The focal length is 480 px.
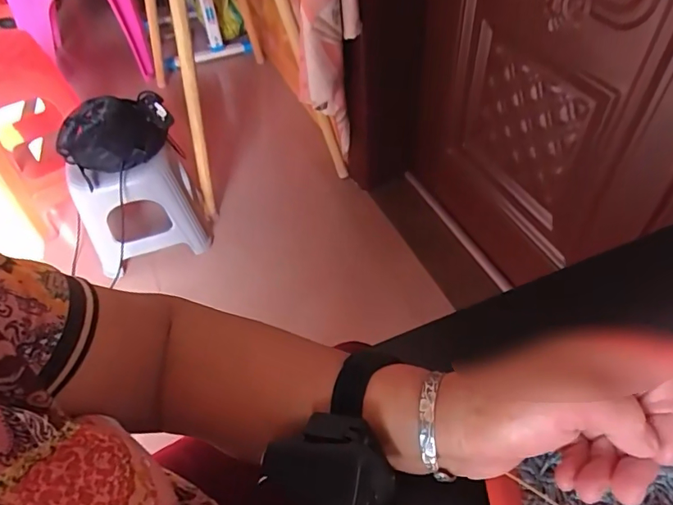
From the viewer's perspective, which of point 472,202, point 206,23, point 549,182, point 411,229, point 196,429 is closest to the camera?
point 196,429

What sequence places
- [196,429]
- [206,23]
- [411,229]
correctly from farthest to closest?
[206,23], [411,229], [196,429]

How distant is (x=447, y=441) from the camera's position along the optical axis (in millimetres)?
232

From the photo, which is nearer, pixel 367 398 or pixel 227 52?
pixel 367 398

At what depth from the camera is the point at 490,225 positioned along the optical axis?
4.359ft

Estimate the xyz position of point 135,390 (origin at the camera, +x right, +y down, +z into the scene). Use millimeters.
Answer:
(-130, 90, 315)

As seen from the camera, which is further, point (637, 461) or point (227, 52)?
point (227, 52)

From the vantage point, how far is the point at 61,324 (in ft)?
0.83

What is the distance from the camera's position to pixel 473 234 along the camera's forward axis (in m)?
1.43

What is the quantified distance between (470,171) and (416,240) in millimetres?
368

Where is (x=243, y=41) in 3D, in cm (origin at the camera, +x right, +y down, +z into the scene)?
(-40.8, -93.7, 213.0)

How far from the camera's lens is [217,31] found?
2.11 meters

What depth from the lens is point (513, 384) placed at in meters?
0.22

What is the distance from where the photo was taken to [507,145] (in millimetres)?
1098

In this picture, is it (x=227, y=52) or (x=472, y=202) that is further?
(x=227, y=52)

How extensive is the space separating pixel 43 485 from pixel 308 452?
11.6cm

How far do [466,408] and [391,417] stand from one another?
4.0 centimetres

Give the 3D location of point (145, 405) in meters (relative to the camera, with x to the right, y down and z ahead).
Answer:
(-0.126, 0.101, 0.319)

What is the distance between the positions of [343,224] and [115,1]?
121.1 centimetres

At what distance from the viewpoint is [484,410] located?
220 millimetres

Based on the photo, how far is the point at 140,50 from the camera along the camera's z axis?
1922 millimetres

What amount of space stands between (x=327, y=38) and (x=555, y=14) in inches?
20.66

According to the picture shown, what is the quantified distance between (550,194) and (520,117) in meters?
0.18
